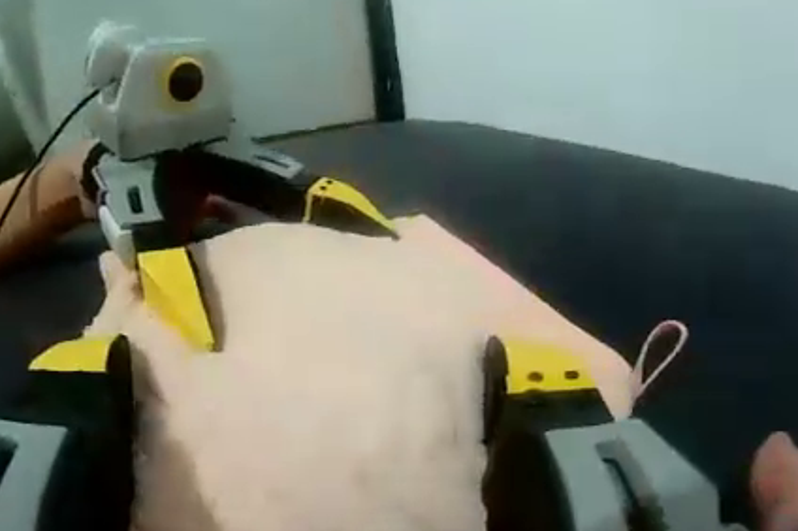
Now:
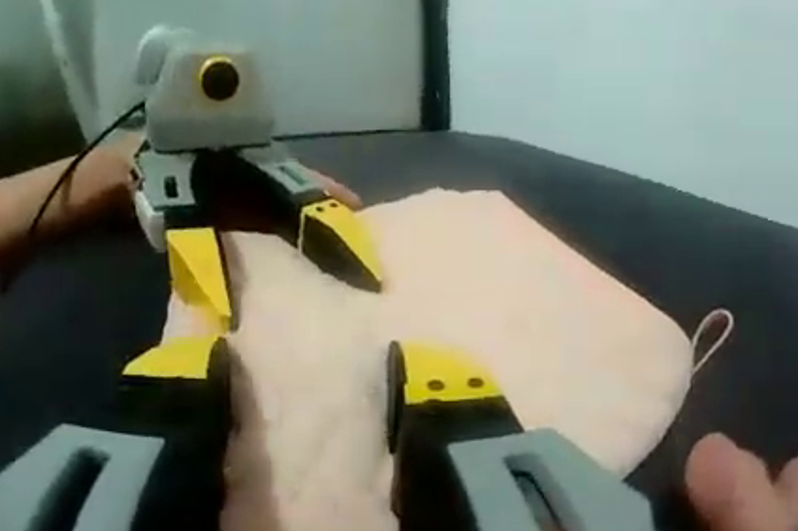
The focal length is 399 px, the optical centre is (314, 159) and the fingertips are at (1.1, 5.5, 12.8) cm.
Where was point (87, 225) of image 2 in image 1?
[42, 244]
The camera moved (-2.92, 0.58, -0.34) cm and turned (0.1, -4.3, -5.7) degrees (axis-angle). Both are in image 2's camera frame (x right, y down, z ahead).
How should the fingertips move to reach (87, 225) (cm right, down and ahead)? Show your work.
In image 1: (42, 244)
Lens distortion: too large to triangulate
Depth ≈ 28.8 cm
Right of the camera ≈ -18.8 cm
Down from the camera ≈ 5.4 cm
From the fingertips = (right, down, depth) − fingertips = (-18.8, 5.4, 28.8) − (1.1, 5.5, 12.8) = (-19.9, -0.1, 16.0) cm
Between the fingers? no
